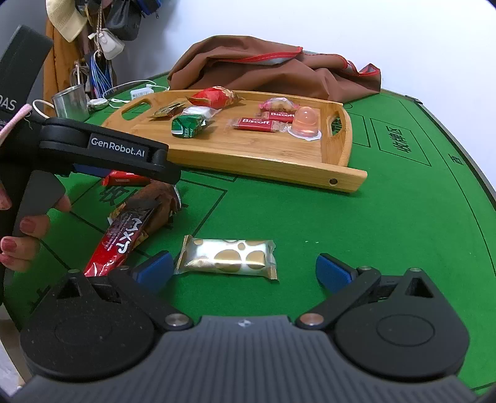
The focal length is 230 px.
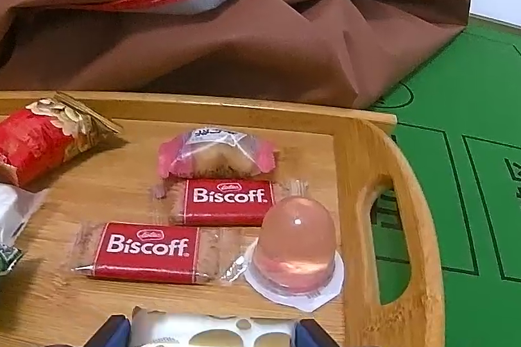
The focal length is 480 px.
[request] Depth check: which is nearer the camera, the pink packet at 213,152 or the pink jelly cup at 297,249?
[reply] It looks like the pink jelly cup is nearer.
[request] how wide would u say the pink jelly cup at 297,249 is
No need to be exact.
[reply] About 4 centimeters.
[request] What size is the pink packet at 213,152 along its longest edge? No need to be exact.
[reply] I make the pink packet at 213,152 about 7 centimeters.
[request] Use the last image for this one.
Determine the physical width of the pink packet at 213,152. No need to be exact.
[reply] My estimate is 3 centimeters.
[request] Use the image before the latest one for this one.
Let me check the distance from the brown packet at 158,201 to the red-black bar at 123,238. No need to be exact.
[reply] That's roughly 5 centimeters.
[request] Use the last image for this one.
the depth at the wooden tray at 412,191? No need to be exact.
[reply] Close to 21 centimeters.
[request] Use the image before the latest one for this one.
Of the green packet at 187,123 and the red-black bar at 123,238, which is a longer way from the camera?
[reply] It's the green packet.
